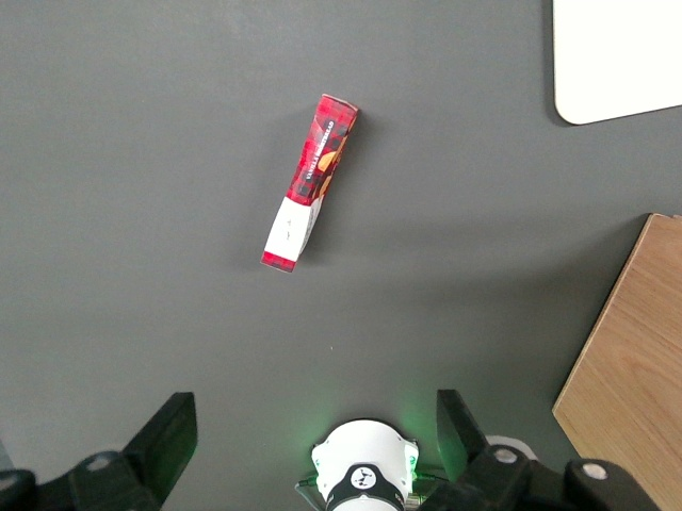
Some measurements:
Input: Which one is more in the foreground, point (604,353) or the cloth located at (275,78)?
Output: Not in the image
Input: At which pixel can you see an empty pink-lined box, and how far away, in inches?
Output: No empty pink-lined box in view
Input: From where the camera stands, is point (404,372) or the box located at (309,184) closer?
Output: box located at (309,184)
